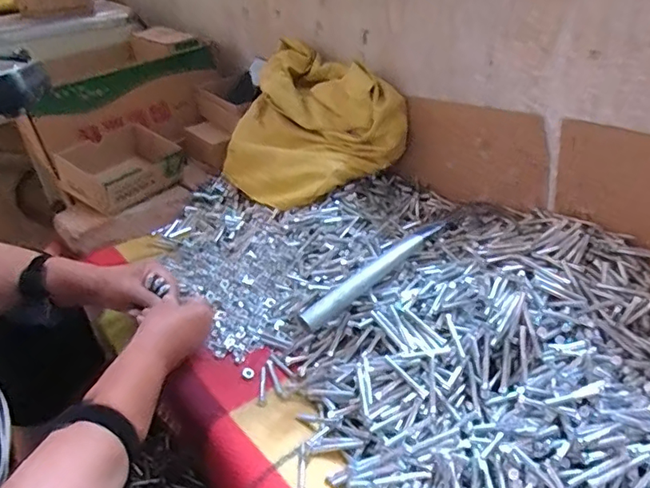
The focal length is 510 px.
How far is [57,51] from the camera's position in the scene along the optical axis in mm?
1103

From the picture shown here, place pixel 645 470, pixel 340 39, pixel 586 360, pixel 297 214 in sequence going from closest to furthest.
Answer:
pixel 645 470, pixel 586 360, pixel 297 214, pixel 340 39

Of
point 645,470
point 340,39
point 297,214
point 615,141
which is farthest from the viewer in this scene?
point 340,39

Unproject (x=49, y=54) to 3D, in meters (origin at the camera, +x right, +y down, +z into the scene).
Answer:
(-0.575, -0.397, 1.095)

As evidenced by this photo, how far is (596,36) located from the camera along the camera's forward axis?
1.750ft

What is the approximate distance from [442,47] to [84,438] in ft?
2.088

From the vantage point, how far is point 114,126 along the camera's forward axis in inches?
40.26

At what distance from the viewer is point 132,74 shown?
1010 mm

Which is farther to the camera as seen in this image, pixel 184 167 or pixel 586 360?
pixel 184 167

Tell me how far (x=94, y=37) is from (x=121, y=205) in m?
0.471

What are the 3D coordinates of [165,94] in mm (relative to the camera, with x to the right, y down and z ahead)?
(-328, -310, 1075)

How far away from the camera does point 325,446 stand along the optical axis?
536mm

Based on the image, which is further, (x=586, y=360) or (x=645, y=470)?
(x=586, y=360)

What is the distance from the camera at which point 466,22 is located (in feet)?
2.140

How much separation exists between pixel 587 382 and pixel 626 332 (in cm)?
8.8

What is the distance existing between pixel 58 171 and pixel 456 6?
721mm

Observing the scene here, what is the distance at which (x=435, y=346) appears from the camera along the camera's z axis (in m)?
0.552

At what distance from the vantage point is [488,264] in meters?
0.609

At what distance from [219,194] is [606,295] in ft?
2.215

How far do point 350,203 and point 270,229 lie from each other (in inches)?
5.14

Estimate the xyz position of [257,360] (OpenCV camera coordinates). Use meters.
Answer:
(-0.086, 0.148, 0.656)

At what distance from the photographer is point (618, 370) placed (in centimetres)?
50.4

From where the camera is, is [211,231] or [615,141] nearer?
[615,141]
